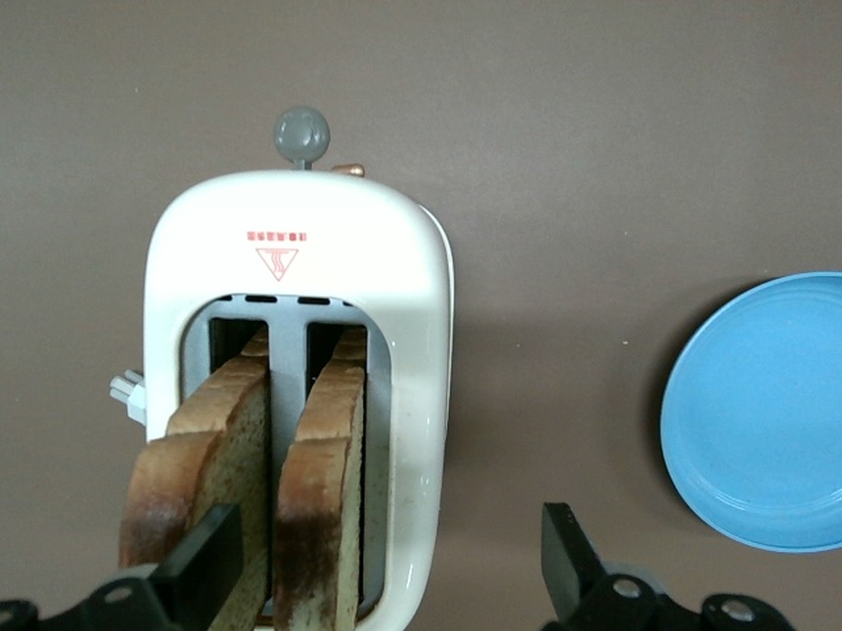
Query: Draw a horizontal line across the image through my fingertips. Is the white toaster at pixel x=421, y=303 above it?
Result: yes
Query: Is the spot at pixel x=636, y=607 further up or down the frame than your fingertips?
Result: down
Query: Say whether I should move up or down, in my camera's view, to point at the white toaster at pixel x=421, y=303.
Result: up
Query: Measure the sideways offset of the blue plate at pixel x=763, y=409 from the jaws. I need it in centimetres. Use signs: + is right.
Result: 25.3
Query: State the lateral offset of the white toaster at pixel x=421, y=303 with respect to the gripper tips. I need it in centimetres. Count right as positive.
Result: 0.9
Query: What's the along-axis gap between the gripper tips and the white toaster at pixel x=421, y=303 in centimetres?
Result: 5.2
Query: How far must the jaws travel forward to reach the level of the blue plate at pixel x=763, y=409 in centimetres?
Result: 19.9
